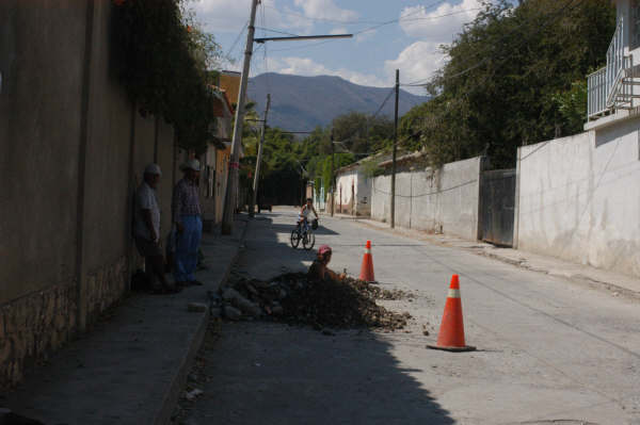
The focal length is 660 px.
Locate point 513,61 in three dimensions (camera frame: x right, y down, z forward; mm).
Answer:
(8760, -6853, 29844)

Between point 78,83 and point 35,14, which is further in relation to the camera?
point 78,83

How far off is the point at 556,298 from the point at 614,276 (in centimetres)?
384

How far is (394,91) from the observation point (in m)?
36.7

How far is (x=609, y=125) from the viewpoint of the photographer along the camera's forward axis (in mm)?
15312

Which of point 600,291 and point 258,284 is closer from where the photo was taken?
point 258,284

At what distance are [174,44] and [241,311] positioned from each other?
135 inches

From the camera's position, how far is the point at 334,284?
8.98 meters

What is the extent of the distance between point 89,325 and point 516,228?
16728 millimetres

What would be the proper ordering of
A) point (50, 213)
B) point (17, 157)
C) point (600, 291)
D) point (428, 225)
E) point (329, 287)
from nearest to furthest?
point (17, 157)
point (50, 213)
point (329, 287)
point (600, 291)
point (428, 225)

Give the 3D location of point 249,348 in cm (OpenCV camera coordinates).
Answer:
(-72, 139, 673)

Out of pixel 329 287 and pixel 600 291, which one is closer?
pixel 329 287

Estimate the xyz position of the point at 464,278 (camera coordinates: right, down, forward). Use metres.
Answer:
(2.91, 1.33, 13.26)

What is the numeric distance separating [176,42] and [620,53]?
41.8 ft

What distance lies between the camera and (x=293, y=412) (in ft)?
15.5

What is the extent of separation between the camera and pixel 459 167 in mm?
27469

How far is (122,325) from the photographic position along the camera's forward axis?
6.60m

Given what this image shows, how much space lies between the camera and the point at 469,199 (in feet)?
83.8

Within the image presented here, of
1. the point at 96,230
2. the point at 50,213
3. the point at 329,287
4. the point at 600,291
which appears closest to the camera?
the point at 50,213

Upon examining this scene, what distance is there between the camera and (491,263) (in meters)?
16.8

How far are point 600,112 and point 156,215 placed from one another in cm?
1142

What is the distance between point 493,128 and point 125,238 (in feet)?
80.7

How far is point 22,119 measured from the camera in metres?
4.27
